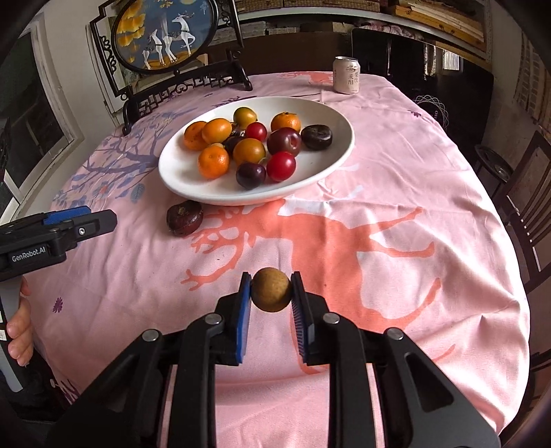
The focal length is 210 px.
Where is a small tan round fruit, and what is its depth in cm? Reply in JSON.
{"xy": [270, 291], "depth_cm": 10.6}
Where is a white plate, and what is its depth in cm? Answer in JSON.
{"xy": [178, 171], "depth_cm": 24.8}
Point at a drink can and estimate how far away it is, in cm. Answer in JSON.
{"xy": [345, 67], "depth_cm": 35.5}
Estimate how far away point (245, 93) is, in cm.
46.0
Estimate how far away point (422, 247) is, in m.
0.155
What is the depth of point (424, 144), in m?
0.245
